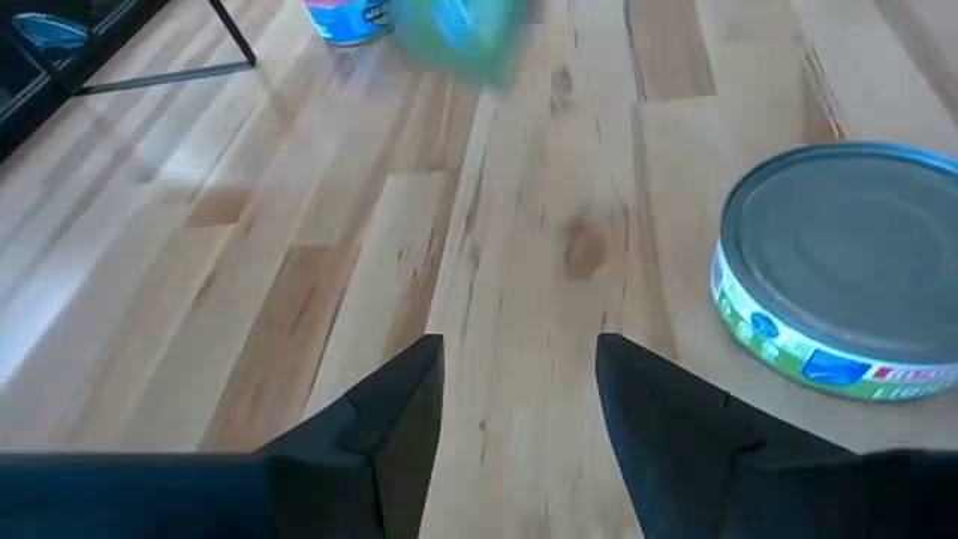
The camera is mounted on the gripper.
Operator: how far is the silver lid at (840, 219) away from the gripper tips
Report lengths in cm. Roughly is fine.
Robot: ~12 cm
